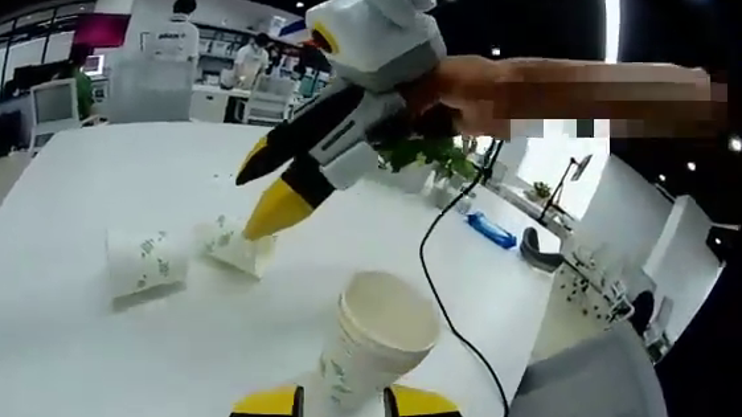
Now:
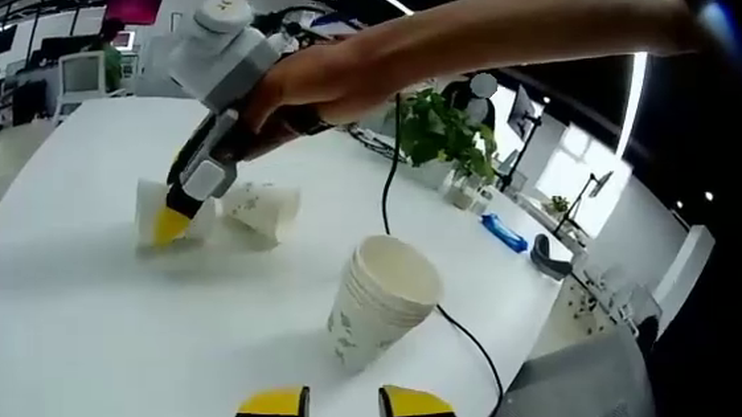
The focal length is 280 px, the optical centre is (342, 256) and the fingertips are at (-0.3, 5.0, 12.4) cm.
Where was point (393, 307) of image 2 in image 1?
[388, 356]
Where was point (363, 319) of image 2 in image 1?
[356, 367]
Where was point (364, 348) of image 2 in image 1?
[359, 393]
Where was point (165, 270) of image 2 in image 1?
[145, 317]
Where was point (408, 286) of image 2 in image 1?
[402, 333]
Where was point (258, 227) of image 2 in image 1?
[236, 262]
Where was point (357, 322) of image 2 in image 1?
[350, 370]
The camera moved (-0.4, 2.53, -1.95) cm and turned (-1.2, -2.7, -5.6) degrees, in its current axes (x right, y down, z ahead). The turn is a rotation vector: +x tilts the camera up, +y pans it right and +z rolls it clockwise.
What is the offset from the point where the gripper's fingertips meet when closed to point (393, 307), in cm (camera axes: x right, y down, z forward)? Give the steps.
In image 1: (388, 356)
Lens distortion: small
With the camera's turn undone = (388, 356) rotated by (1.2, 2.7, 5.6) degrees = (392, 355)
Shift in y = 355 - 307 = 48 px
Pixels from centre = 355 - 256 = 99 px
Depth = (focal length × move down - pixels from centre × move ahead) / shift = (280 × 2.53 - 99 × (-1.95)) / 48 = (708.4 - (-193.05)) / 48 = 901.45 / 48 = 18.8 cm
Right of the camera = (x - centre x) × depth / focal length = (393 - 342) × 18.8 / 280 = 3.4 cm
Down from the camera = (y - centre y) × depth / focal length = (307 - 256) × 18.8 / 280 = 3.4 cm
Offset = (right, down, depth) - fingertips = (3.4, 3.4, 18.8) - (-0.3, 5.0, 12.4) = (3.7, -1.6, 6.4) cm
Between the fingers? no
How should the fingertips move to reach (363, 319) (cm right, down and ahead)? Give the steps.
In image 1: (356, 367)
Lens distortion: too large to triangulate
Estimated depth ≈ 19.3 cm
Right of the camera = (x - centre x) × depth / focal length = (363 - 342) × 19.3 / 280 = 1.4 cm
Down from the camera = (y - centre y) × depth / focal length = (319 - 256) × 19.3 / 280 = 4.3 cm
Offset = (right, down, depth) - fingertips = (1.4, 4.3, 19.3) - (-0.3, 5.0, 12.4) = (1.7, -0.7, 6.9) cm
Between the fingers? no
